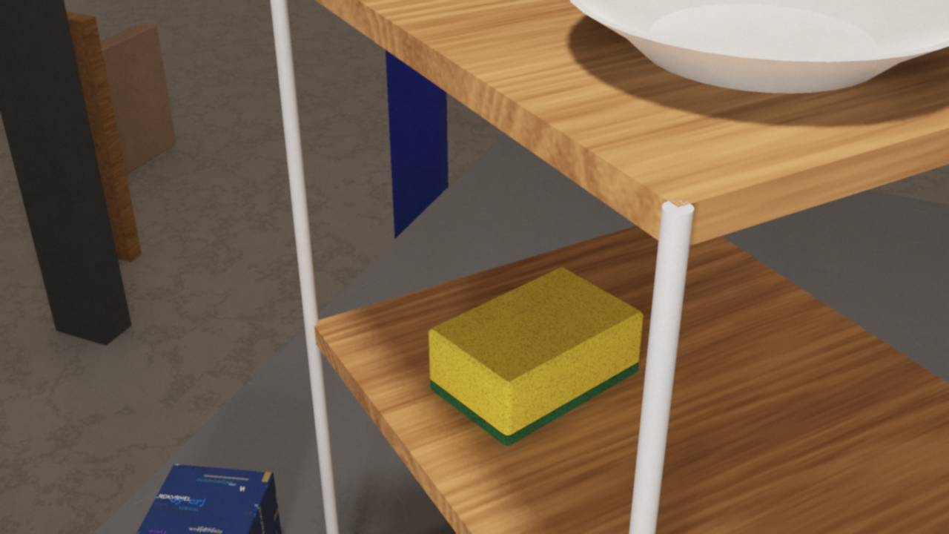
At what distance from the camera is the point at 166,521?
0.719m

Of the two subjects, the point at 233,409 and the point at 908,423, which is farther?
the point at 233,409

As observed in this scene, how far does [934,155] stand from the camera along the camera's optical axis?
0.329 meters

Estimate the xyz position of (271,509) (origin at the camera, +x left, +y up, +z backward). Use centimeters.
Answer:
(14.7, -17.6, -76.3)

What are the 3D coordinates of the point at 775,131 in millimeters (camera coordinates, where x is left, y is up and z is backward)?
(-93, 42, -324)

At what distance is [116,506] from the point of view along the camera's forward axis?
2.147 meters

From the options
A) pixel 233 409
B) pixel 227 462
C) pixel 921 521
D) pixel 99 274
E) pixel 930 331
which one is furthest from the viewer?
pixel 99 274

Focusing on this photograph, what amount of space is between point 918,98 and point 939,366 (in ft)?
2.346

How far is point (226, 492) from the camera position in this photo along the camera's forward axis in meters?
0.743

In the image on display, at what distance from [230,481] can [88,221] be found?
188.3cm

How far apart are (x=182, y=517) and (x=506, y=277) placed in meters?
0.279

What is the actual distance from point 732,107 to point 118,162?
2.707 meters

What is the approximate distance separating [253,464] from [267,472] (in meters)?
0.117

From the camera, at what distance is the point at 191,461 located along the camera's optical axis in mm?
875

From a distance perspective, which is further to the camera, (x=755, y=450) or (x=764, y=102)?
(x=755, y=450)

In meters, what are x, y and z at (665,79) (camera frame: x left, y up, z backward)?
(-0.065, 0.064, -0.361)

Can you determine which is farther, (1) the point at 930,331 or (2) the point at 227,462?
(1) the point at 930,331

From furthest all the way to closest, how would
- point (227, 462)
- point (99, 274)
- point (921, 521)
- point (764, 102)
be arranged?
point (99, 274) → point (227, 462) → point (921, 521) → point (764, 102)

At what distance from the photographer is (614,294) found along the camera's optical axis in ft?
2.150

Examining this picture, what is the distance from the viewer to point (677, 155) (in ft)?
1.016

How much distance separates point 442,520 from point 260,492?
0.150 metres

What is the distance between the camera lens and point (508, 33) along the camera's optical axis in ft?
1.322

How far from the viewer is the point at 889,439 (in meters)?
0.538
